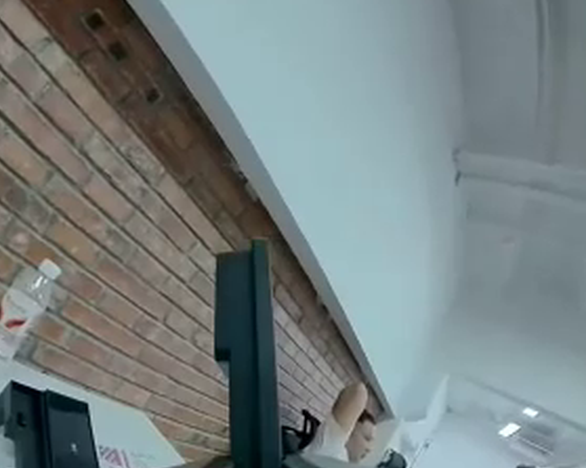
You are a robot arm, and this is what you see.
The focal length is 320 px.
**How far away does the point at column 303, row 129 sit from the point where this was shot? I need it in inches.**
33.6 in

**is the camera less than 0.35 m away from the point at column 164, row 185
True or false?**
False

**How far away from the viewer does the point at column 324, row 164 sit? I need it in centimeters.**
95.5 cm

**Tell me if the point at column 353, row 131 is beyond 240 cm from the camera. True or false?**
False

